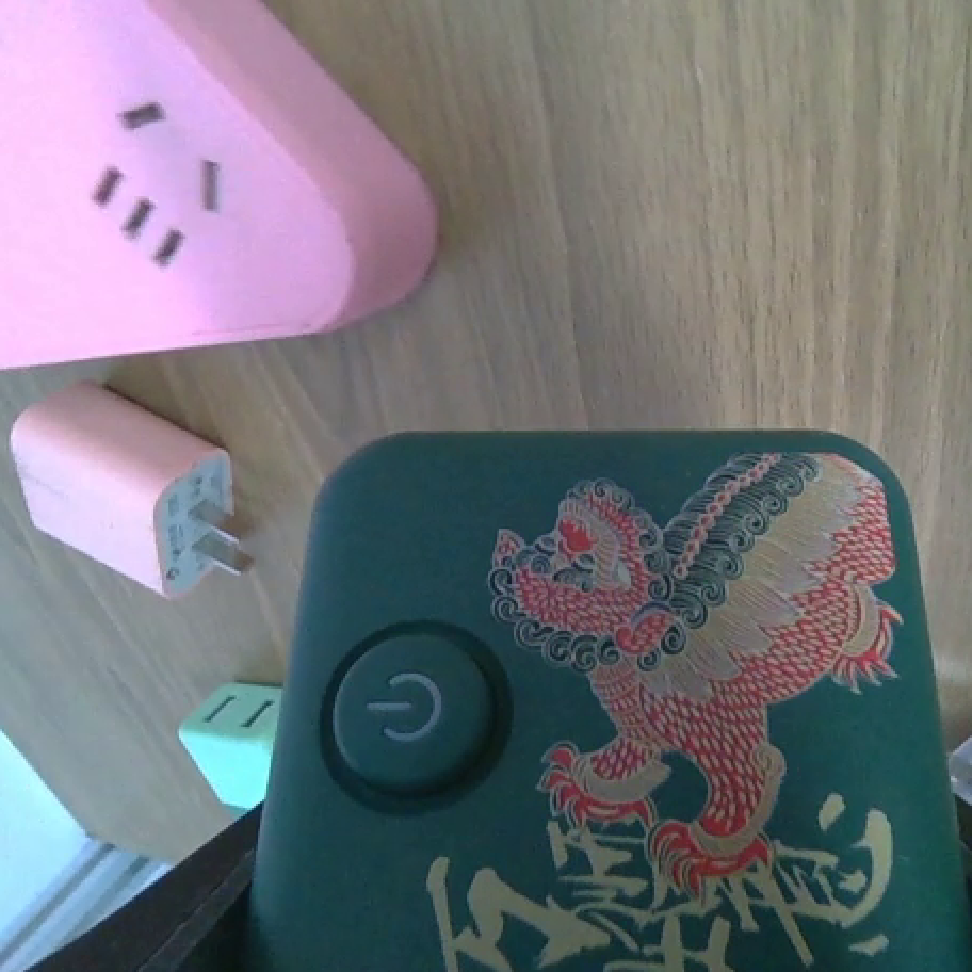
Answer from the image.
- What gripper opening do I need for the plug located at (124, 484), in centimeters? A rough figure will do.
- A grasp on the plug located at (124, 484) requires a jaw opening of about 4 cm.
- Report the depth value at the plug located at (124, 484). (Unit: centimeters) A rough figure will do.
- In camera coordinates, the plug located at (124, 484) has a depth of 19 cm.
